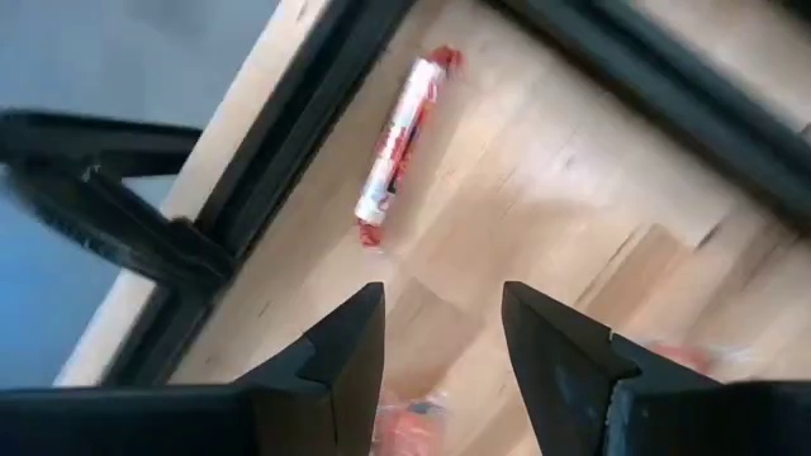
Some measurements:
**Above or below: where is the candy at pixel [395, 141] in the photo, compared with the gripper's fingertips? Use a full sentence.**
In the photo, the candy at pixel [395, 141] is above the gripper's fingertips.

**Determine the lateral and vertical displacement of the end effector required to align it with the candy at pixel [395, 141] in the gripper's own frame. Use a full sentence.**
The alignment correction needed for the candy at pixel [395, 141] in the gripper's frame is 1.7 cm to the left and 3.1 cm up.

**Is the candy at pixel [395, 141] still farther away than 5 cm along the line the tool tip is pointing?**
yes

